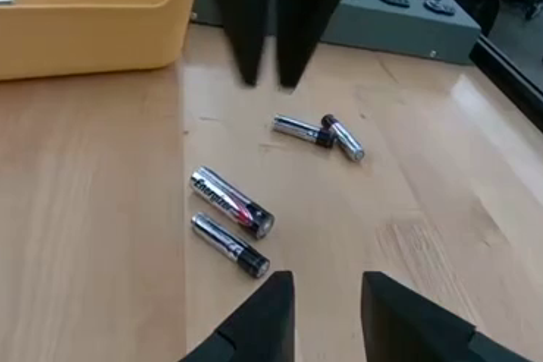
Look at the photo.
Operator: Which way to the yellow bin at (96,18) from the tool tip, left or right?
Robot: Left.
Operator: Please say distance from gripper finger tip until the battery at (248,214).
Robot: 13.0 cm.
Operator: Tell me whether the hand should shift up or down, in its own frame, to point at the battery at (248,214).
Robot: Down.
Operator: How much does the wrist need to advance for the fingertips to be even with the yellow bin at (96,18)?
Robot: 21.7 cm.
